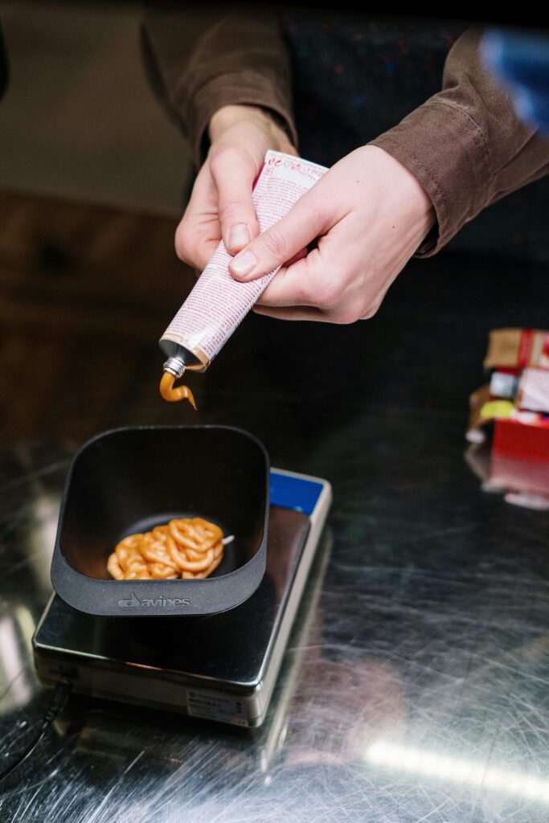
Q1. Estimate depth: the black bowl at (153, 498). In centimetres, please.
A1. Close to 91.8 cm.

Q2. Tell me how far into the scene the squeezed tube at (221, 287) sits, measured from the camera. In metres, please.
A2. 0.745 m, roughly.

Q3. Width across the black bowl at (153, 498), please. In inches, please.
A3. 5.2 in, roughly.

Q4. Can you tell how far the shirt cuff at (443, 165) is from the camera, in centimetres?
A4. The camera is 76.0 cm from the shirt cuff at (443, 165).

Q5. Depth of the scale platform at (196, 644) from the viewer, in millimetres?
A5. It's 835 mm away.

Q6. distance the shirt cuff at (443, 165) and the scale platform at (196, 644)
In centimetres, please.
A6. Looks like 33.0 cm.

